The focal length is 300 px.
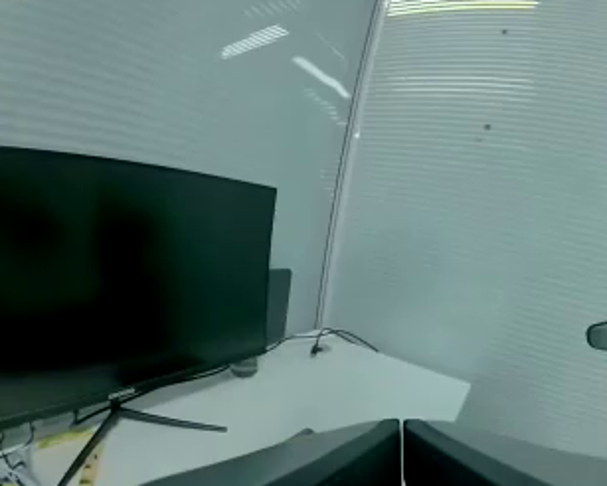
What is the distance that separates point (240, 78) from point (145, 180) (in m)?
0.407

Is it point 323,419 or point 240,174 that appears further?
point 240,174

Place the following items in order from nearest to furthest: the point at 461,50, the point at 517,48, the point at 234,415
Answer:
the point at 234,415 < the point at 517,48 < the point at 461,50

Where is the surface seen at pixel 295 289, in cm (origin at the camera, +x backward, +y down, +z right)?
(-99.5, 15.1, -2.9)

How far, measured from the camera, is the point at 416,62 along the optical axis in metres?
0.912

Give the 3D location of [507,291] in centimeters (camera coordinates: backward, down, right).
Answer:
(-69.9, 13.3, 56.7)

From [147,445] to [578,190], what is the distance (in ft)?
3.712

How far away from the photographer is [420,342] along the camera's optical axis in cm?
87.5

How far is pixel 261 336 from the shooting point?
647 mm

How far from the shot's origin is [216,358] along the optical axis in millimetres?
569

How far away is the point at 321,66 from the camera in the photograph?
89.1 centimetres

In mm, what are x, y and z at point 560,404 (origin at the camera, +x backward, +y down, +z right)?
(-565, 472, 712)

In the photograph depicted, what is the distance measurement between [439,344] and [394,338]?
0.163 metres

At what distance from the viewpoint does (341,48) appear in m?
0.933

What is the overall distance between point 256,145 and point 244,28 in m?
0.289

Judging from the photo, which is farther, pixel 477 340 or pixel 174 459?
pixel 477 340

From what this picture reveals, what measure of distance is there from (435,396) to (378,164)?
761 millimetres

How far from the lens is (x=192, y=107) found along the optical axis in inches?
25.57

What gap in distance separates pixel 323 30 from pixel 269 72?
0.268m

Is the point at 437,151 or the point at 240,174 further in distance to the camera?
the point at 437,151

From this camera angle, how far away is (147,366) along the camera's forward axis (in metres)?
0.468

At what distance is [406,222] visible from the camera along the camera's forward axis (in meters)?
0.921

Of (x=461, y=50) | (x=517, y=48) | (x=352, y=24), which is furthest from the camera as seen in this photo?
(x=352, y=24)
